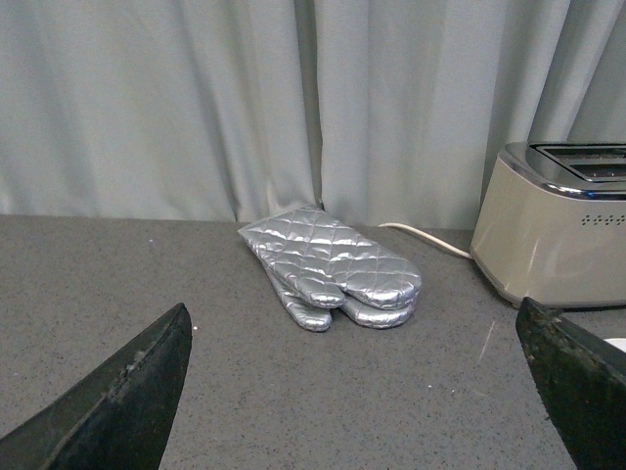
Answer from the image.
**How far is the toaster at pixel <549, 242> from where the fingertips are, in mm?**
The fingertips are 441 mm from the toaster at pixel <549, 242>.

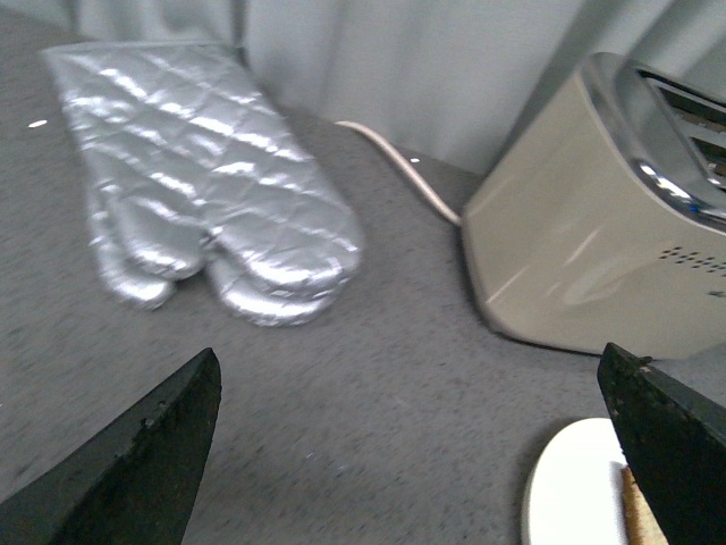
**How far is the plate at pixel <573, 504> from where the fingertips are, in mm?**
The fingertips are 270 mm from the plate at pixel <573, 504>.

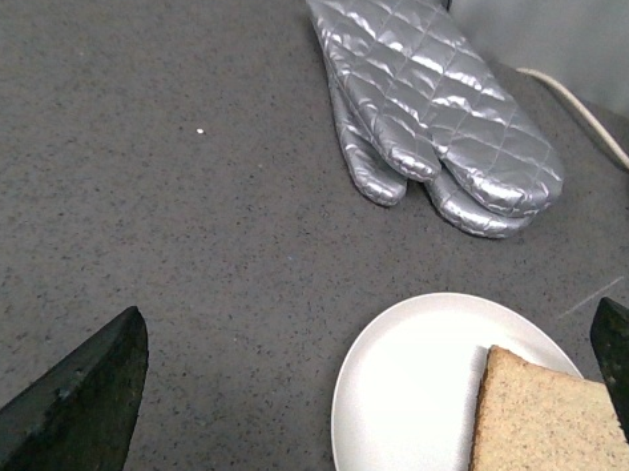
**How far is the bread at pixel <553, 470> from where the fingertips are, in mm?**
The fingertips are 278 mm from the bread at pixel <553, 470>.

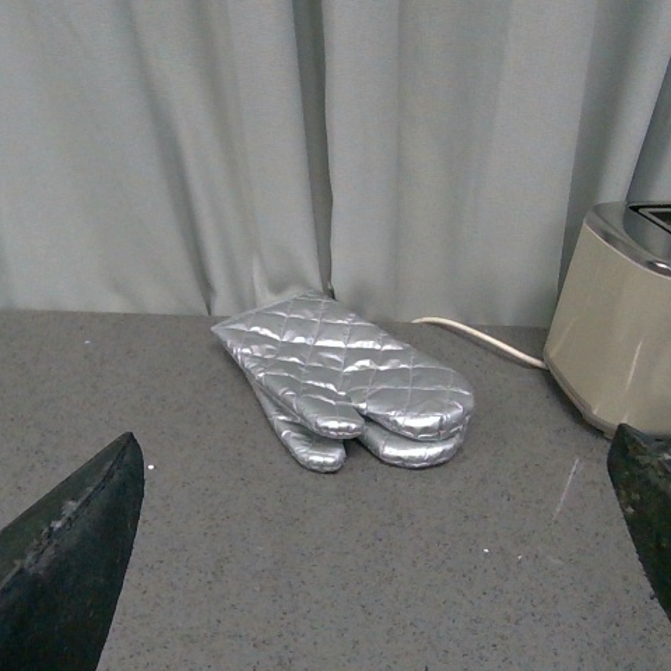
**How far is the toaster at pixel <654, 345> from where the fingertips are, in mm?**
The fingertips are 442 mm from the toaster at pixel <654, 345>.

